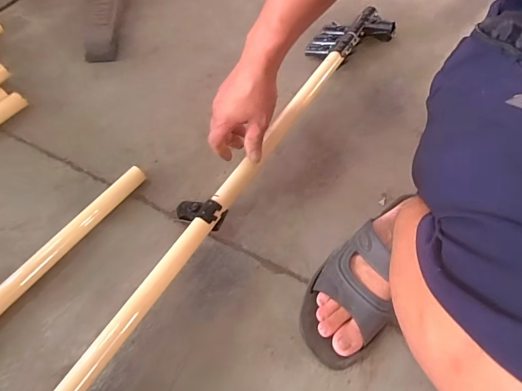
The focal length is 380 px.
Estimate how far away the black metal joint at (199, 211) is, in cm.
54.1
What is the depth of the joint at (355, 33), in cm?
73.0
